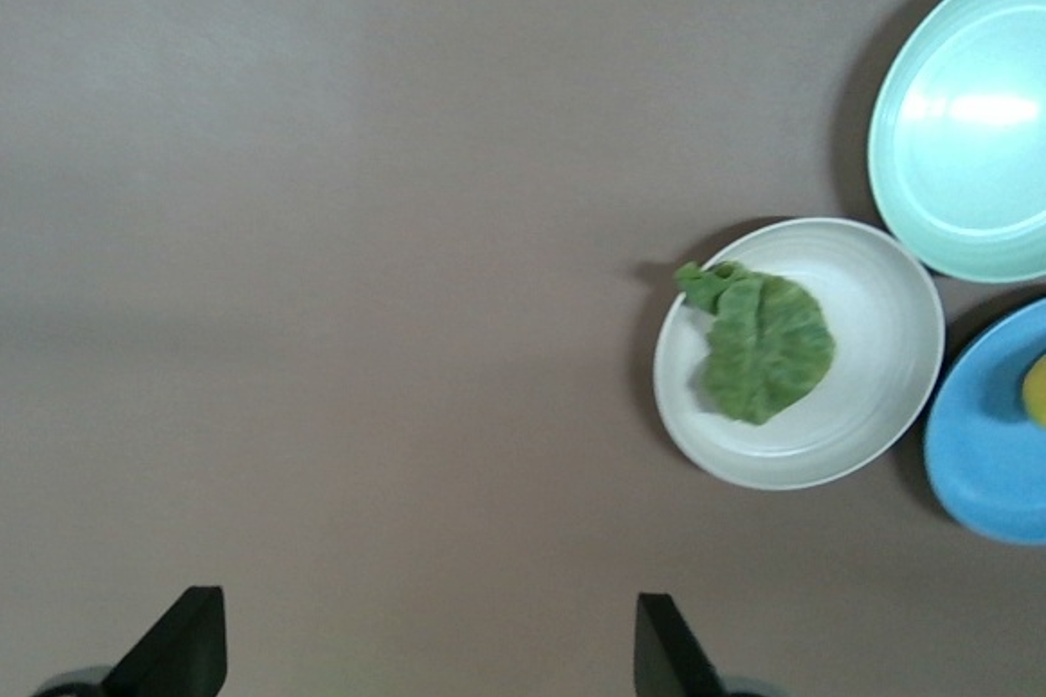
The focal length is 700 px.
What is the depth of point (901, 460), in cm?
53.3
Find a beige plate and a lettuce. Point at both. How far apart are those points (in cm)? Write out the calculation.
Beige plate: at (875, 301), depth ≈ 48.7 cm
Lettuce: at (762, 346), depth ≈ 48.9 cm
Difference across the image ≈ 8.6 cm
Depth difference = 48.9 − 48.7 = 0.2 cm
Total distance = √(difference across the image² + depth difference²) = √(8.6² + 0.2²) = 8.6 cm
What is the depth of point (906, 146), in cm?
45.1
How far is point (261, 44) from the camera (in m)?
0.45
